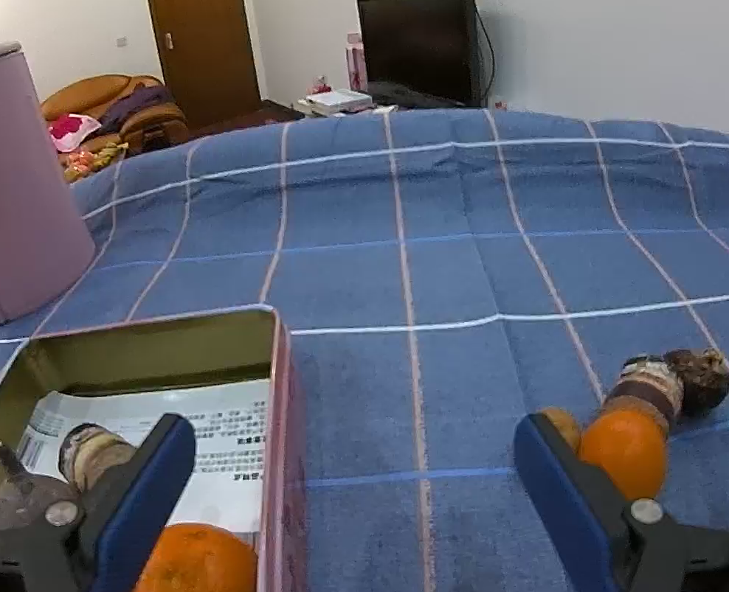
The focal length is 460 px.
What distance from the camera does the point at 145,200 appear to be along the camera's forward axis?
14.90 inches

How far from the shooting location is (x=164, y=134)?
2.855 m

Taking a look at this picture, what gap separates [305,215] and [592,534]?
1.024 feet

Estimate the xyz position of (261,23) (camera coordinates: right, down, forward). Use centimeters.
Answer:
(-93.3, -251.4, 353.5)

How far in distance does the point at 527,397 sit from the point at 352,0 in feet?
8.507

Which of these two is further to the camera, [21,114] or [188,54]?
[188,54]

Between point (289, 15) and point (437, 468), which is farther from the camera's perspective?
point (289, 15)

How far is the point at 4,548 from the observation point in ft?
0.169

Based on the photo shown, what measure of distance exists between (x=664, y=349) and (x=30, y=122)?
1.533 feet

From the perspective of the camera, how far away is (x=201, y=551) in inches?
4.52

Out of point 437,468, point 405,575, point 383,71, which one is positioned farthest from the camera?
point 383,71

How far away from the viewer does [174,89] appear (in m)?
3.605

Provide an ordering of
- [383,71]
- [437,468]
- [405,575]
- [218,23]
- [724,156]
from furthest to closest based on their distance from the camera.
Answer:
[218,23] > [383,71] > [724,156] > [437,468] > [405,575]

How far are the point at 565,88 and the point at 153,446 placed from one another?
1.516m

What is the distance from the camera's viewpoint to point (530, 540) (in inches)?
5.49

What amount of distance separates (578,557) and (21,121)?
1.338ft

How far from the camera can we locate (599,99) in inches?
44.76

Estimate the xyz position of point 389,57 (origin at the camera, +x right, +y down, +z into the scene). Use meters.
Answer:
(0.114, -1.045, 1.782)

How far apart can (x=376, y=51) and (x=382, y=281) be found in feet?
6.262

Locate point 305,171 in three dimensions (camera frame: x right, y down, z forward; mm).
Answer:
(-48, -102, 356)

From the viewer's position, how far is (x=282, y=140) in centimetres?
36.9

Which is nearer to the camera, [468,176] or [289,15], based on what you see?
[468,176]

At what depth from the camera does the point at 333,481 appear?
0.561ft
